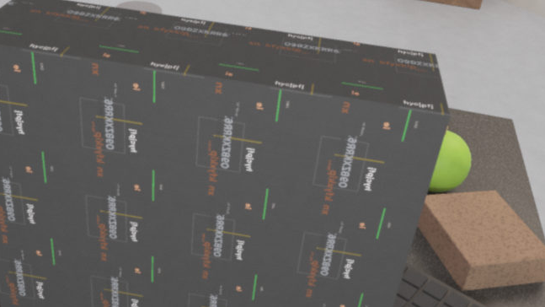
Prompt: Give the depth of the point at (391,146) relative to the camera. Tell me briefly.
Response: Depth: 25.2 centimeters.

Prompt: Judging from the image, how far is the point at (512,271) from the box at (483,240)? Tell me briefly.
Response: Looks like 3.5 centimeters.

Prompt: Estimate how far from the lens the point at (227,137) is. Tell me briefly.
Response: Looks like 25.9 centimeters.

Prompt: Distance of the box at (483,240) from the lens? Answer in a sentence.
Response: It's about 57.2 centimeters away.

